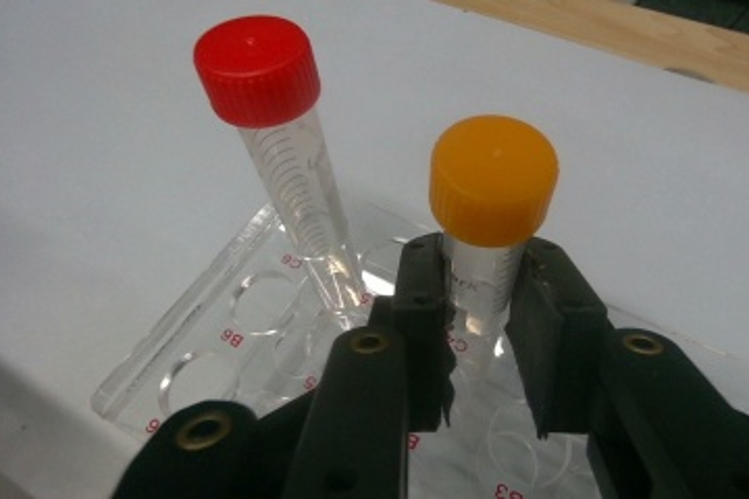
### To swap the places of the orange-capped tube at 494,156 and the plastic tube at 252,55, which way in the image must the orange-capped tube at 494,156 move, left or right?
left

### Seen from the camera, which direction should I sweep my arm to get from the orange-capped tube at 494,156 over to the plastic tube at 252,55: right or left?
left

